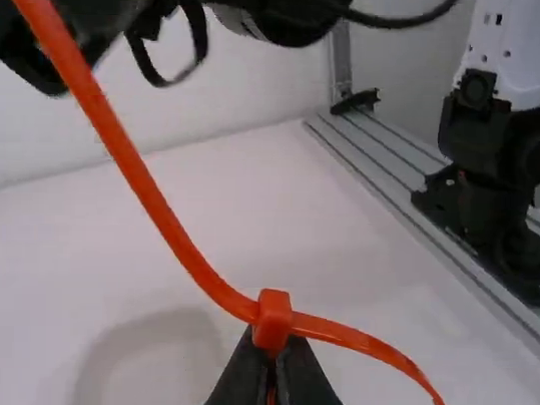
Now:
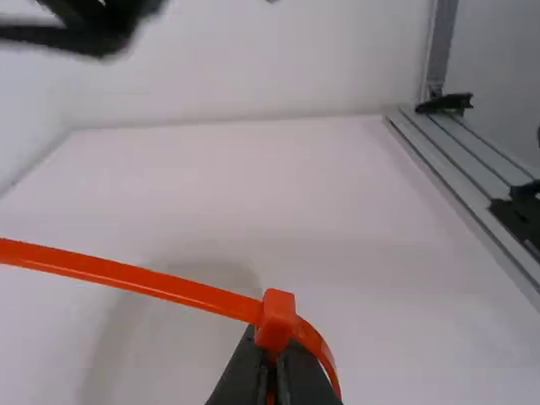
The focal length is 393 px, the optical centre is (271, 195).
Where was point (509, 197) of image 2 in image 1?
[425, 187]
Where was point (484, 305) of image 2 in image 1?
[421, 292]
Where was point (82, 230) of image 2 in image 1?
[24, 302]
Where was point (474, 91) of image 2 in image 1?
[379, 86]
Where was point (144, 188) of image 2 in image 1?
[82, 242]
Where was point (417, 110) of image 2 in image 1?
[332, 112]
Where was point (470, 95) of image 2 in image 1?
[376, 90]
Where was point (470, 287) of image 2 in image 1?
[407, 277]
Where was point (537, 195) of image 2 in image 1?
[447, 182]
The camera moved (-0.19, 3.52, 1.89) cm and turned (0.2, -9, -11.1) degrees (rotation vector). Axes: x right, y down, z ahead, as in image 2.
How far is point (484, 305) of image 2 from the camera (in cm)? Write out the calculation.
In image 1: (421, 292)
Lens distortion: small
With the camera's turn undone = (421, 292) rotated by (-0.2, 9, 11.1) degrees = (473, 336)
Parallax in y = 336 − 305 = 31 px
Pixels from centre = 336 − 195 = 141 px
Depth = (focal length × move down − pixels from centre × move ahead) ÷ parallax = (393 × 3.52 − 141 × 1.89) ÷ 31 = (1383.36 − 266.49) ÷ 31 = 1116.87 ÷ 31 = 36.0 cm
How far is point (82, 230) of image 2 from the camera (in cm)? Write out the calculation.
In image 1: (24, 302)
Lens distortion: small
With the camera's turn undone = (24, 302) rotated by (-0.2, 9, 11.1) degrees = (88, 255)
Parallax in y = 255 − 230 = 25 px
Pixels from centre = 255 − 195 = 60 px
Depth = (focal length × move down − pixels from centre × move ahead) ÷ parallax = (393 × 3.52 − 60 × 1.89) ÷ 25 = (1383.36 − 113.4) ÷ 25 = 1269.96 ÷ 25 = 50.8 cm
